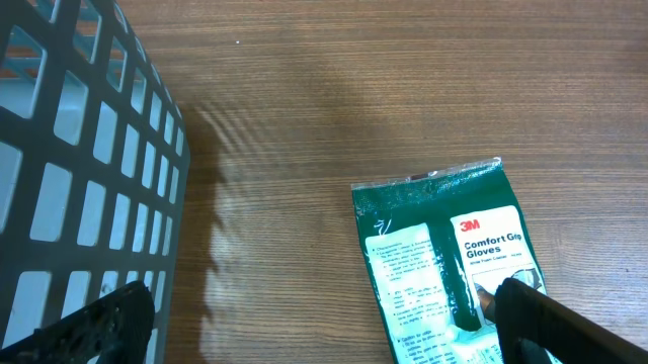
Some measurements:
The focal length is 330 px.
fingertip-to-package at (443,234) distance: 19 cm.
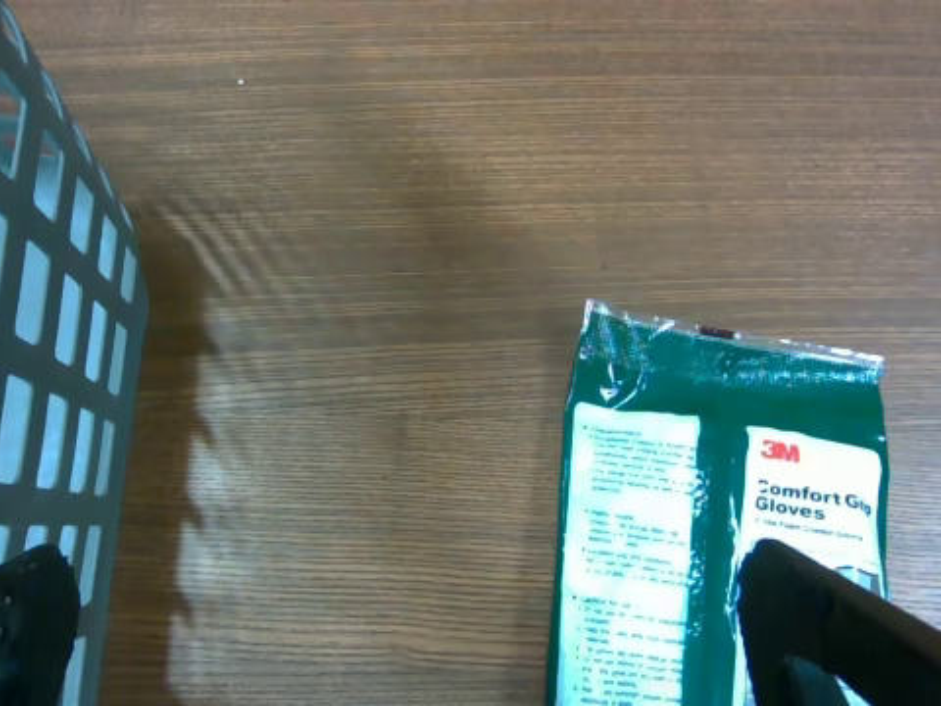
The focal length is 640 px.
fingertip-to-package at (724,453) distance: 21 cm.
